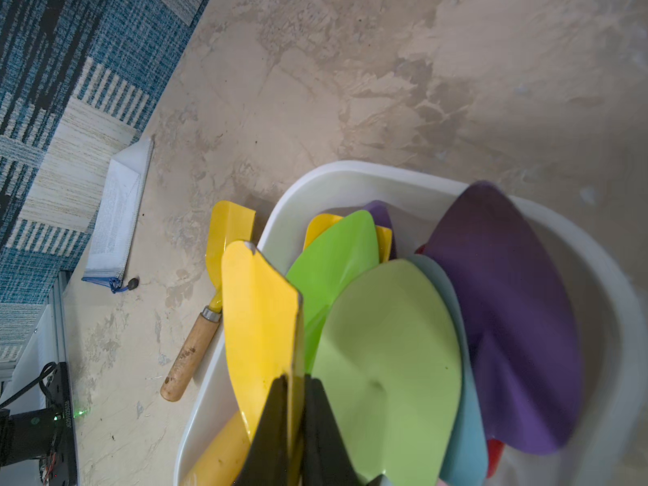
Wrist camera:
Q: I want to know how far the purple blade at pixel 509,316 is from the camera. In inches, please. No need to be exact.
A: ~4 inches
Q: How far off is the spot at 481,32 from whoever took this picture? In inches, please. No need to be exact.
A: ~8 inches
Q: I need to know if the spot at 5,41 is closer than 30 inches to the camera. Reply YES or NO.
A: YES
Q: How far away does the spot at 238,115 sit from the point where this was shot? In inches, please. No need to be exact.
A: ~13 inches
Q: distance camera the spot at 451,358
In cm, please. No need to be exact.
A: ~12 centimeters
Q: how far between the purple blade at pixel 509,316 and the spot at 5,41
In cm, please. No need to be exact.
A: ~66 centimeters
